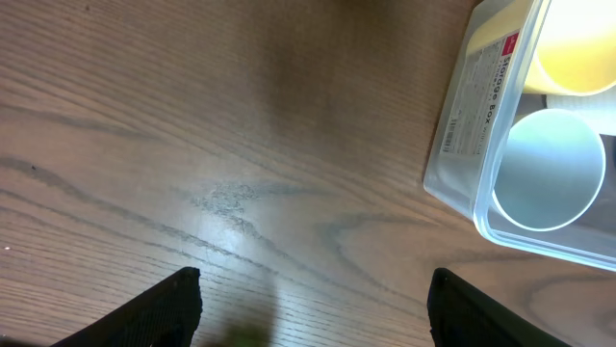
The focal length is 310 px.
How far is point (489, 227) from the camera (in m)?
0.18
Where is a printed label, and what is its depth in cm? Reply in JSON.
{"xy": [486, 66], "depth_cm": 20.2}
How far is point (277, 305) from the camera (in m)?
0.28
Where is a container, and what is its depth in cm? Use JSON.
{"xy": [486, 100], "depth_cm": 19.1}
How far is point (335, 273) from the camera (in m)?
0.28
